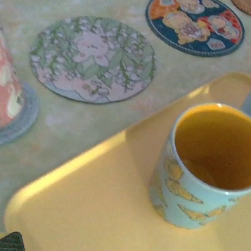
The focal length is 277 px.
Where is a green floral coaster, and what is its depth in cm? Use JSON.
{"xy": [93, 58], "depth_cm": 40.3}
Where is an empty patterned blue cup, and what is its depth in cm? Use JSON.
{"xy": [219, 165], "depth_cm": 30.1}
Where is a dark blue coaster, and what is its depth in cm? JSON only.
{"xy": [195, 22], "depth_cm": 48.9}
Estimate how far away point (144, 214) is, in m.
0.297
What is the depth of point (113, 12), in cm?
46.8
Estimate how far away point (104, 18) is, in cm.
45.3
